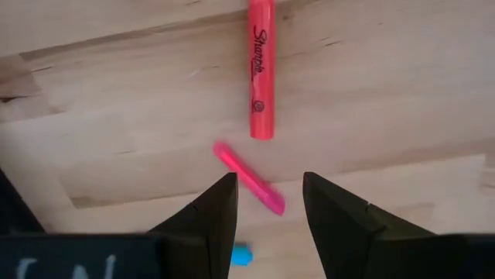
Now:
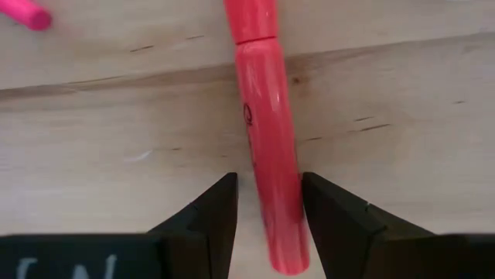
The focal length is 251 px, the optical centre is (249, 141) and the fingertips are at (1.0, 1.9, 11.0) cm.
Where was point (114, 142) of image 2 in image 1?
[175, 66]
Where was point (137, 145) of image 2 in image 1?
[190, 66]
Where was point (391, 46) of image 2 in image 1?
out of view
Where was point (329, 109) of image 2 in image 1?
[305, 34]
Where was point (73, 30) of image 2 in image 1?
out of view
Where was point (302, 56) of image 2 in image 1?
[289, 1]
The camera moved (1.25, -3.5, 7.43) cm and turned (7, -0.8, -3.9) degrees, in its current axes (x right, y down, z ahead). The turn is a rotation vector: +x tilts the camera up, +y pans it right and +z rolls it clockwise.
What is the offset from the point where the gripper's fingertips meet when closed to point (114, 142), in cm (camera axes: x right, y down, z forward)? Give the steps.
Match in image 1: (175, 66)
Lens distortion: small
With the camera's turn undone = (175, 66) rotated by (-7, 0.8, 3.9) degrees = (185, 94)
Shift in x = 185 − 114 = 71 px
Pixels from centre = 185 − 249 = -64 px
Depth = (focal length × move right − pixels from centre × move ahead) ÷ shift = (251 × 1.25 − (-64) × 7.43) ÷ 71 = (313.75 − (-475.52)) ÷ 71 = 789.27 ÷ 71 = 11.1 cm
Right of the camera = (x − centre x) × depth ÷ focal length = (114 − 249) × 11.1 ÷ 251 = -6.0 cm
Down from the camera = (y − centre y) × depth ÷ focal length = (142 − 141) × 11.1 ÷ 251 = 0.0 cm
Offset = (right, down, depth) − fingertips = (-6.0, 0.0, 11.1) − (1.0, 1.9, 11.0) = (-7.0, -1.9, 0.1) cm
If I closed now, would that point be between the fingertips? no
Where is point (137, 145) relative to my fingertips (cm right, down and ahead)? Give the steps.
Match in image 1: (190, 66)
Lens distortion: small
With the camera's turn undone = (190, 66) rotated by (-7, 0.8, 3.9) degrees = (199, 95)
Shift in x = 199 − 137 = 62 px
Pixels from centre = 199 − 249 = -50 px
Depth = (focal length × move right − pixels from centre × move ahead) ÷ shift = (251 × 1.25 − (-50) × 7.43) ÷ 62 = (313.75 − (-371.5)) ÷ 62 = 685.25 ÷ 62 = 11.1 cm
Right of the camera = (x − centre x) × depth ÷ focal length = (137 − 249) × 11.1 ÷ 251 = -5.0 cm
Down from the camera = (y − centre y) × depth ÷ focal length = (145 − 141) × 11.1 ÷ 251 = 0.2 cm
Offset = (right, down, depth) − fingertips = (-5.0, 0.2, 11.1) − (1.0, 1.9, 11.0) = (-6.0, -1.7, 0.1) cm
If I closed now, would that point be between the fingertips? no
